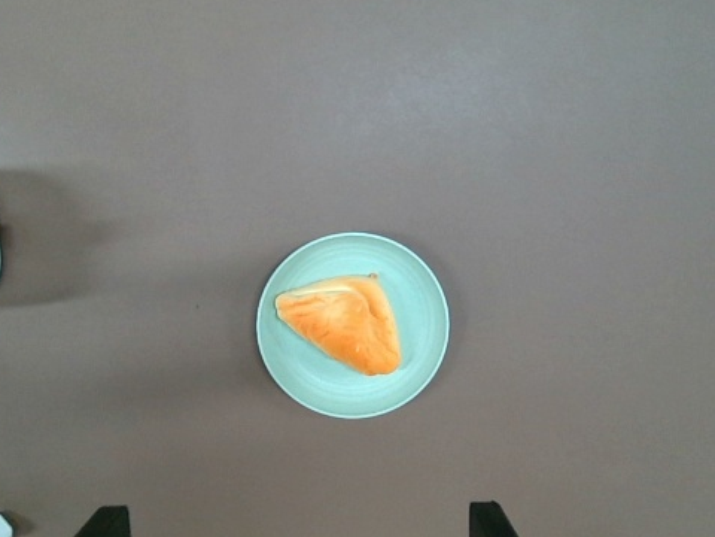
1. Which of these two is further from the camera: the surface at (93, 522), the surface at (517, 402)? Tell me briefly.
Looks like the surface at (517, 402).
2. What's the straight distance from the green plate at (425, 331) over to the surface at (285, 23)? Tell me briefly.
About 33.8 cm, straight-line.
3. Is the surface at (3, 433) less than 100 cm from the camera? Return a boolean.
True
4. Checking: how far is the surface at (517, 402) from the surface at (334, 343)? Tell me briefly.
Roughly 22.2 cm.
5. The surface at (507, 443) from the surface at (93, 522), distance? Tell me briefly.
~58.4 cm
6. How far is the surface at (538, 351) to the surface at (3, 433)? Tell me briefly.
Roughly 60.6 cm.
